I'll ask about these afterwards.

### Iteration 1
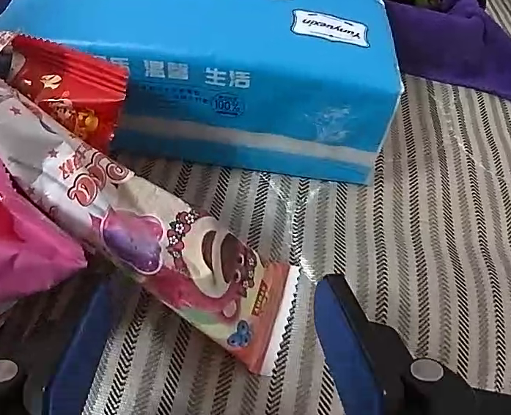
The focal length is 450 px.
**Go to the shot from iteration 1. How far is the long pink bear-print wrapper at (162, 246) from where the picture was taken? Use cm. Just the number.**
11.6

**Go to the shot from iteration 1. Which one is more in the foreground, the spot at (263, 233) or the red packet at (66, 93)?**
red packet at (66, 93)


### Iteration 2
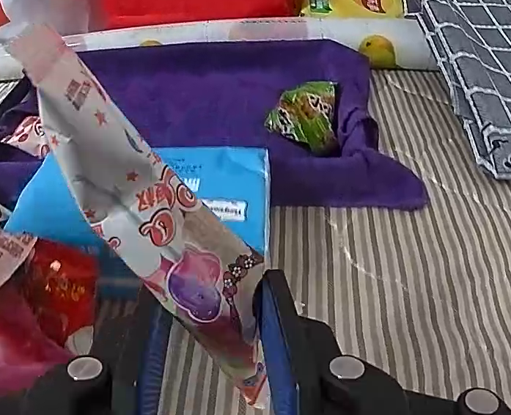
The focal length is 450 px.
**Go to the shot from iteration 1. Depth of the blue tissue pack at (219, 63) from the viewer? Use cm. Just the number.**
13.8

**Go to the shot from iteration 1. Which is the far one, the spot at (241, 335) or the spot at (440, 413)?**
spot at (241, 335)

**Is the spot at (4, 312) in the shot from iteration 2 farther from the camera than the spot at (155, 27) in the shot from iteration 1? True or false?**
true

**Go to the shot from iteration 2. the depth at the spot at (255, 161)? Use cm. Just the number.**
27.6

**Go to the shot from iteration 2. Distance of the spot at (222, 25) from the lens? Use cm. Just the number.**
45.6

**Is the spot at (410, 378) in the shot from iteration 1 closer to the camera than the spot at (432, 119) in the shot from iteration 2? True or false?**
true

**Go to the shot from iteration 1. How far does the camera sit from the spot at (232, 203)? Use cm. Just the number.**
17.3

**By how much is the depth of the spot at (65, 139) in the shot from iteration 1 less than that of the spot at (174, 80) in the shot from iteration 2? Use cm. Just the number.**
35.0

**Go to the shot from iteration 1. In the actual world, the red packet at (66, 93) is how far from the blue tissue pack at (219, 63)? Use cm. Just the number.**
4.9

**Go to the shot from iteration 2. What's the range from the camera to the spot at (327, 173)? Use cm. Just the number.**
30.7

